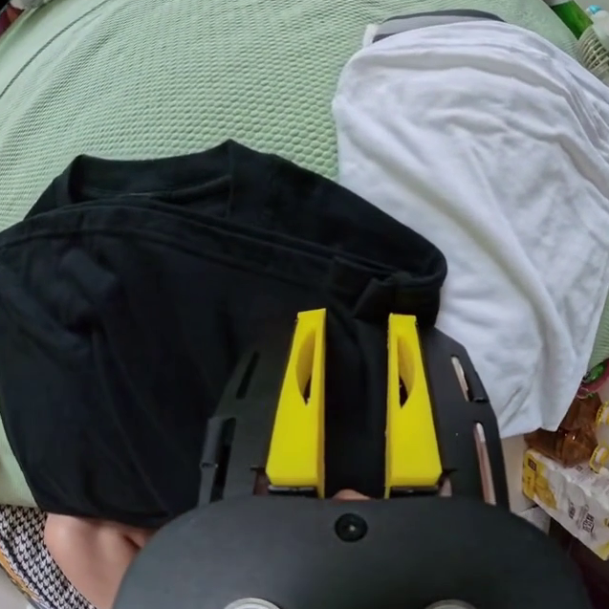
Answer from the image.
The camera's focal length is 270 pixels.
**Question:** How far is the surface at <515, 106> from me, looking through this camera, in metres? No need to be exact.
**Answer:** 0.10

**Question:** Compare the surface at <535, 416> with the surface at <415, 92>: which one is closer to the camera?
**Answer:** surface at <415, 92>

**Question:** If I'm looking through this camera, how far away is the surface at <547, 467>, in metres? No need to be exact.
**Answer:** 0.56

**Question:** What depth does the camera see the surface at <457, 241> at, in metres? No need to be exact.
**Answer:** 0.14

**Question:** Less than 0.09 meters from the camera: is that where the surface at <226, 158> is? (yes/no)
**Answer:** no

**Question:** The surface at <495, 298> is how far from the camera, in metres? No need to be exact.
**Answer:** 0.14

